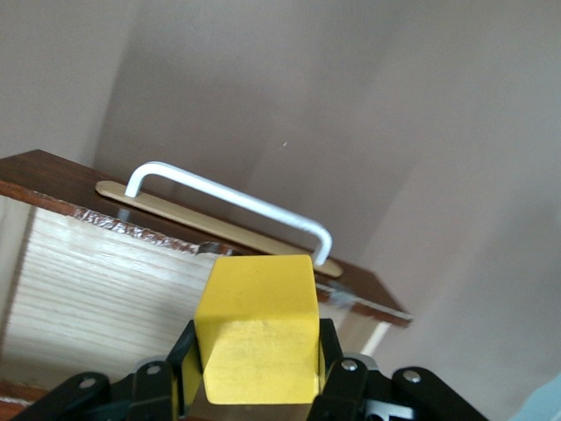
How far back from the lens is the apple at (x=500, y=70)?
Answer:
This photo doesn't show any apple.
Which sits in front relative to the camera, point (x=370, y=102) or the yellow block?
Answer:
The yellow block, it seems.
Point to the handle, then give the depth in mm.
Answer:
(x=235, y=198), 255 millimetres
